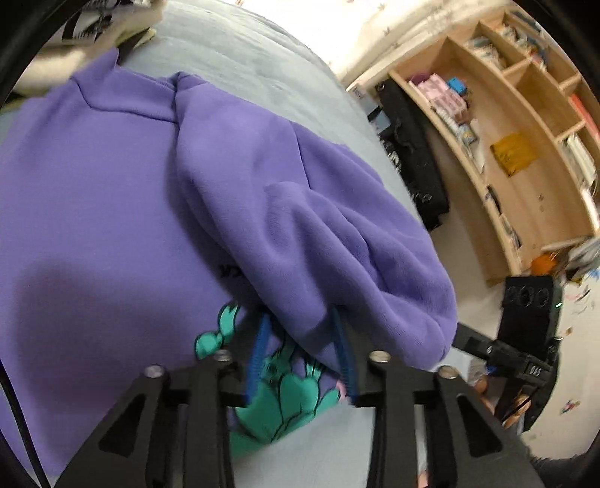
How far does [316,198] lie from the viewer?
0.139 metres

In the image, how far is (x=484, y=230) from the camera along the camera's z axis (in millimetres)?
837

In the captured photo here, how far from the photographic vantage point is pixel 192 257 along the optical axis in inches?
4.75

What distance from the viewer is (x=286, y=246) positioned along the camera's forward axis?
0.370 feet

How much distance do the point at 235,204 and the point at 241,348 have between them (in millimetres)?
67

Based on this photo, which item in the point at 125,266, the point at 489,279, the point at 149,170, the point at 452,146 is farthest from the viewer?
the point at 489,279

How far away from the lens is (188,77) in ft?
0.456

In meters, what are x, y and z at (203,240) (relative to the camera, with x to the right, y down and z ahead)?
(-0.057, -0.008, 0.129)

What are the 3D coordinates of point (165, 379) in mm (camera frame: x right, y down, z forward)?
(-46, 43, 61)

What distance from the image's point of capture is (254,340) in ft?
0.286

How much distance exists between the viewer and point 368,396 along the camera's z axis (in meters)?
0.062

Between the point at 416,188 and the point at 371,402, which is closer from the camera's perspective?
the point at 371,402

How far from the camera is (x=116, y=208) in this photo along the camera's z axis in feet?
0.319

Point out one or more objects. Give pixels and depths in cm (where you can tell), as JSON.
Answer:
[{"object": "sleeve", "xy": [300, 225], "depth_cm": 11.7}, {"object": "wooden bookshelf", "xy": [525, 131]}]

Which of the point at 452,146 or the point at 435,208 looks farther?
the point at 435,208

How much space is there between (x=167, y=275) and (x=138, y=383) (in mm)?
64

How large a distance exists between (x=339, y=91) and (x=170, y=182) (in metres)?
0.802

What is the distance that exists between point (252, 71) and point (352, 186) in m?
0.340
